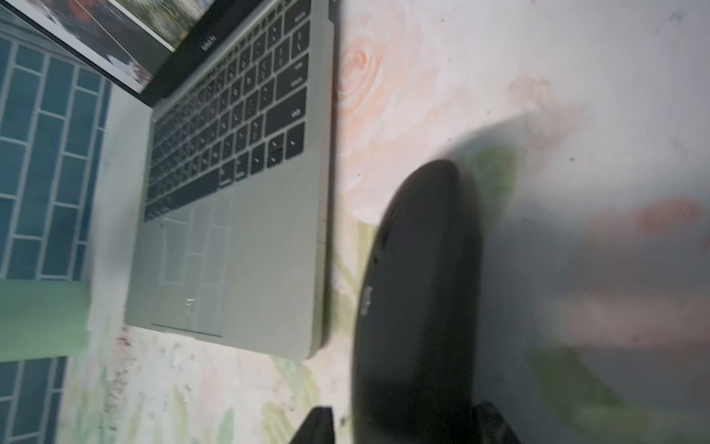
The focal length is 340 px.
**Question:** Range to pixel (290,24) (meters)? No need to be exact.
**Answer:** Approximately 0.21m.

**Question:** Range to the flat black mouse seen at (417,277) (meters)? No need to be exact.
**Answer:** Approximately 0.09m.

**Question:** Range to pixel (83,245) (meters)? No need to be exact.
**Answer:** Approximately 0.72m.

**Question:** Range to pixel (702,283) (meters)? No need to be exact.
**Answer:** Approximately 0.07m.

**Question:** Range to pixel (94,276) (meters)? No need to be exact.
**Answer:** Approximately 0.55m.

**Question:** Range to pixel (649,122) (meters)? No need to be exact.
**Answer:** Approximately 0.08m.

